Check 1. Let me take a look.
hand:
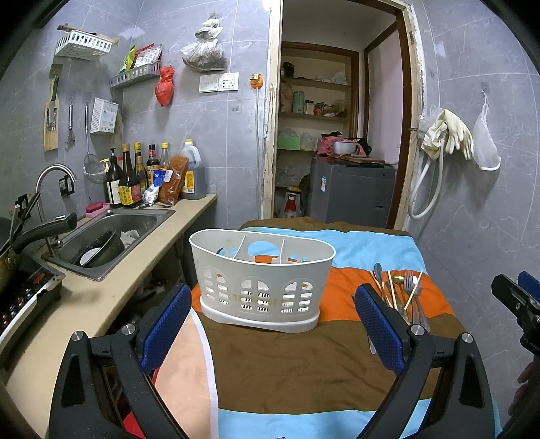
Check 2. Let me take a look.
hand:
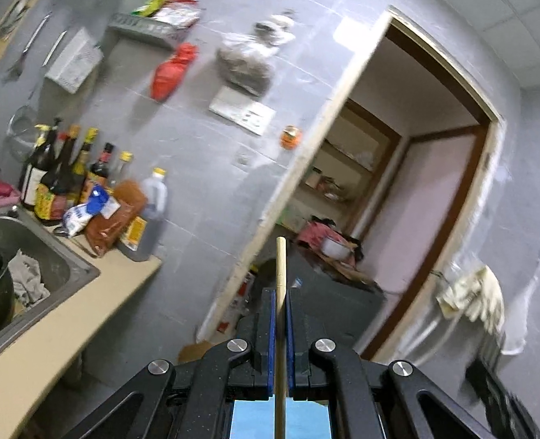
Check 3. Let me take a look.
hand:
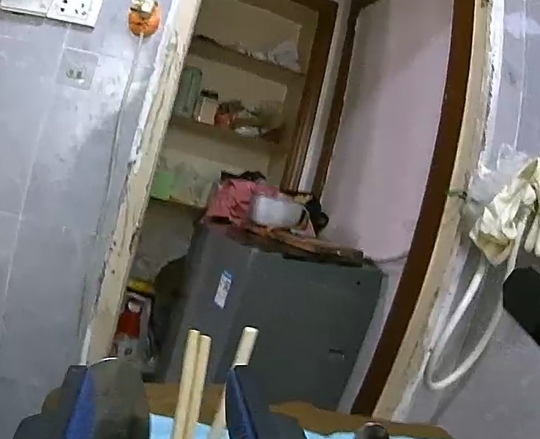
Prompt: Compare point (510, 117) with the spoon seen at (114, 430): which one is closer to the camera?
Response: the spoon seen at (114, 430)

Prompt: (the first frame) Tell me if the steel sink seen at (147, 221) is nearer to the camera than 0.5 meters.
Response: no

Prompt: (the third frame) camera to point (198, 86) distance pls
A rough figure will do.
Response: roughly 2.05 meters

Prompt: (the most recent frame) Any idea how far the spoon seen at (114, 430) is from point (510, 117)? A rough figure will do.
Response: roughly 1.16 meters

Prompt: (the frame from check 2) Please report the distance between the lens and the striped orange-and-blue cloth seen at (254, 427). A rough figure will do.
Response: roughly 0.30 meters

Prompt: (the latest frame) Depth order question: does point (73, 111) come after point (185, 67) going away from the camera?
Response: no

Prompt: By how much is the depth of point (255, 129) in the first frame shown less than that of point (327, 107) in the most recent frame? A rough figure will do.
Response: 1.33 meters

